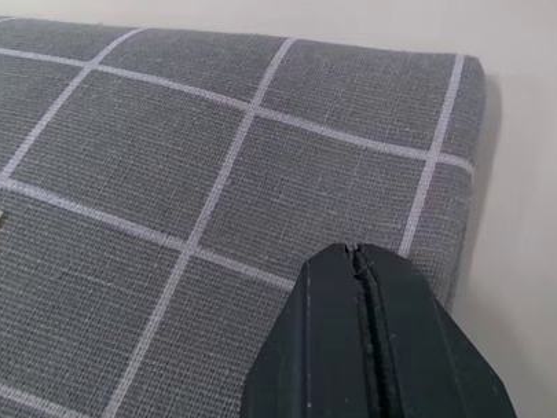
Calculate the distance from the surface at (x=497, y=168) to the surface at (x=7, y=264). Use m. around 0.103 m
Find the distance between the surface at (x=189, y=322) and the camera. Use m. around 0.093 m
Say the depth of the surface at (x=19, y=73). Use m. around 0.130 m
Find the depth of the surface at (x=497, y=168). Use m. around 0.122 m
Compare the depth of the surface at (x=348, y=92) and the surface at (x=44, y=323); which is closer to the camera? the surface at (x=44, y=323)
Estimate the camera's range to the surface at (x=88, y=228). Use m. around 0.104 m
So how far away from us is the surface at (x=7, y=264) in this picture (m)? around 0.101 m
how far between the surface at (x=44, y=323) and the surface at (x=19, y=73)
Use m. around 0.066 m
